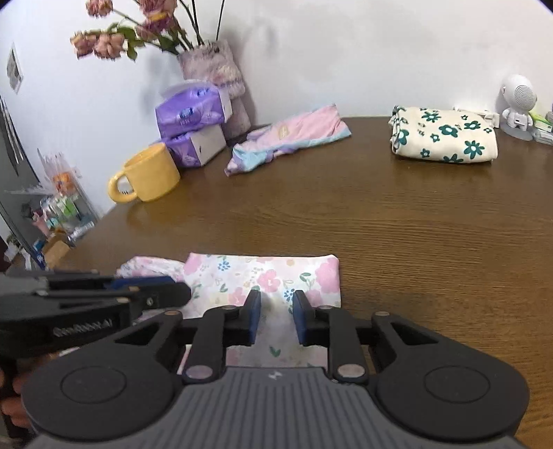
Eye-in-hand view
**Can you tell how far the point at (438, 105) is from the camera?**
around 44.4 centimeters

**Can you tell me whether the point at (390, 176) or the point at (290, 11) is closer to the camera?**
the point at (390, 176)

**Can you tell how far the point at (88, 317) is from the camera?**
around 9.4 centimeters

